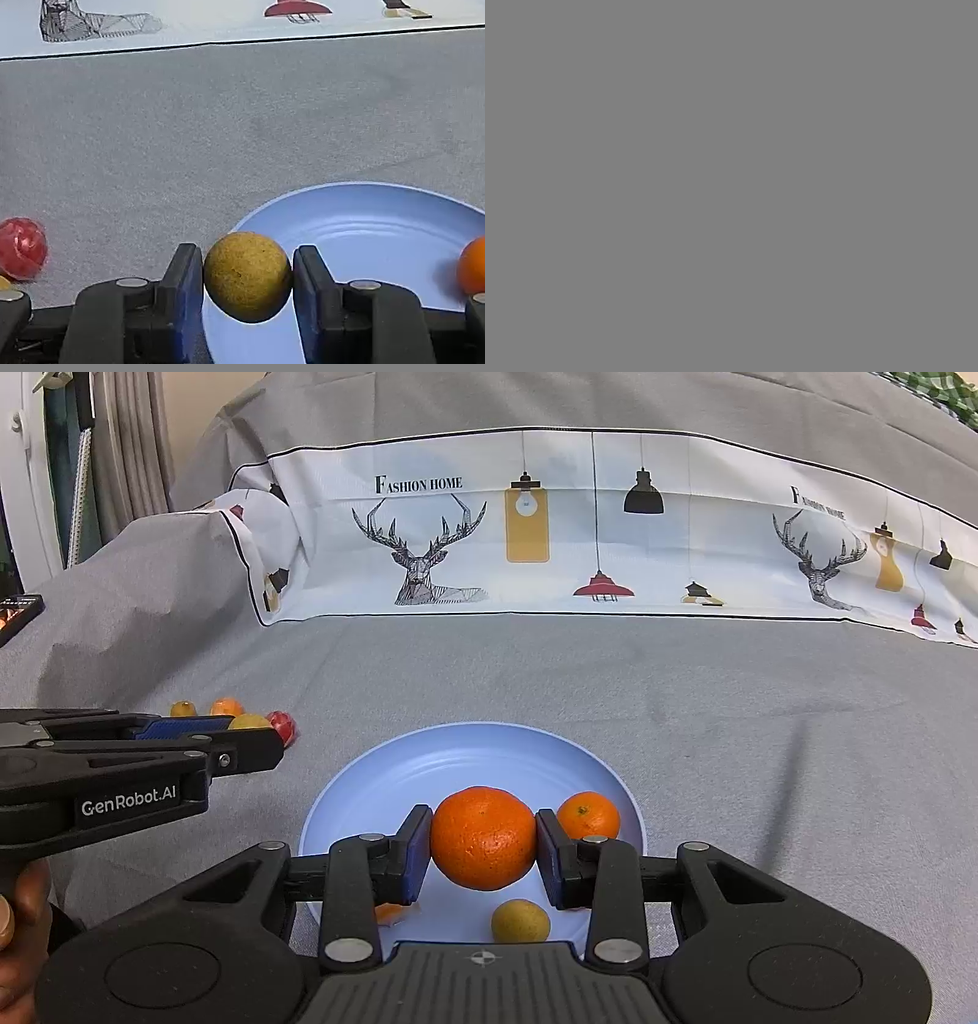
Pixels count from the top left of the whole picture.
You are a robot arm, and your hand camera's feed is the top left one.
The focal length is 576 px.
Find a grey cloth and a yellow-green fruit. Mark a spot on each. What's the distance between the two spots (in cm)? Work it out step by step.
Grey cloth: pixel (345, 115), depth ≈ 45.8 cm
Yellow-green fruit: pixel (246, 277), depth ≈ 13.6 cm
Gap across the image ≈ 8.7 cm
Depth gap = 45.8 - 13.6 = 32.2 cm
Straight-line distance = √(gap across the image² + depth gap²) = √(8.7² + 32.2²) = 33.4 cm
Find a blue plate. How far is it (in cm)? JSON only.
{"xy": [345, 214], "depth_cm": 33.3}
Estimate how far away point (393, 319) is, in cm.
9.2
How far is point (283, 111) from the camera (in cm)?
45.2
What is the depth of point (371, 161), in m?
0.406
